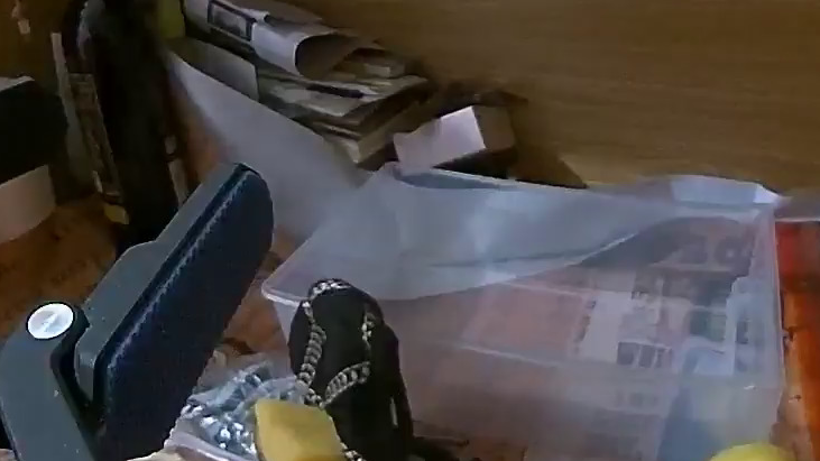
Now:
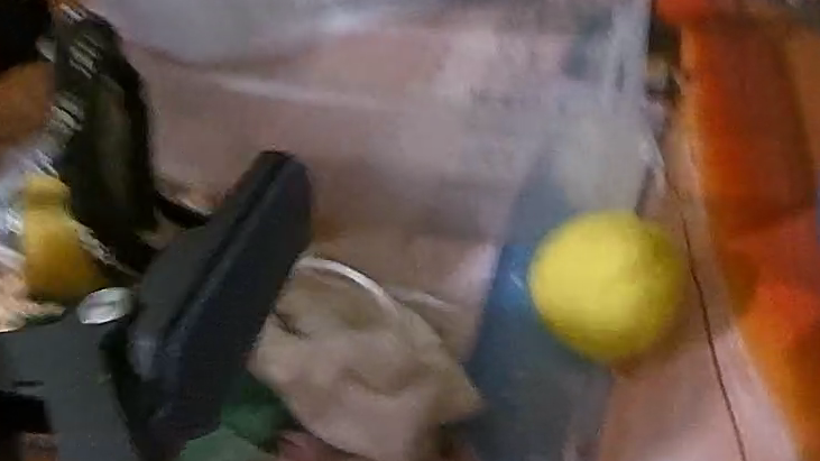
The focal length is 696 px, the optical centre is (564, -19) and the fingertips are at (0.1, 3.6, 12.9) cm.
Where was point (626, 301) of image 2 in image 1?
out of view
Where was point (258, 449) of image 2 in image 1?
out of view
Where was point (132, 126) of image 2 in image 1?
[394, 378]
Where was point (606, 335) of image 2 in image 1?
out of view
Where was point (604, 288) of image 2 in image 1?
out of view
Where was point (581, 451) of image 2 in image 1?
out of view
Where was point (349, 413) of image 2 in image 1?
out of view
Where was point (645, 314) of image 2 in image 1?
out of view
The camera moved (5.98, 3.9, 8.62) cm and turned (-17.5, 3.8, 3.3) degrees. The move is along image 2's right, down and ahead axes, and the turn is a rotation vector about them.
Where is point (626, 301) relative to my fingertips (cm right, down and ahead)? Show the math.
Same point in image 1: out of view, so can't triangulate
Depth by eye ≈ 19.0 cm
Right of the camera ≈ 1.8 cm
Down from the camera ≈ 9.5 cm
From the fingertips = (right, down, depth) - fingertips = (1.8, 9.5, 19.0) - (0.1, 3.6, 12.9) = (1.7, 5.9, 6.1) cm
If I closed now, would that point be between the fingertips? no
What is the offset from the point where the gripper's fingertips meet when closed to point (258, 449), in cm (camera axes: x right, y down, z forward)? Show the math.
Same point in image 1: out of view, so can't triangulate
Depth by eye ≈ 14.1 cm
Right of the camera ≈ -8.2 cm
Down from the camera ≈ 12.5 cm
From the fingertips = (right, down, depth) - fingertips = (-8.2, 12.5, 14.1) - (0.1, 3.6, 12.9) = (-8.3, 8.9, 1.2) cm
If I closed now, would that point be between the fingertips? no
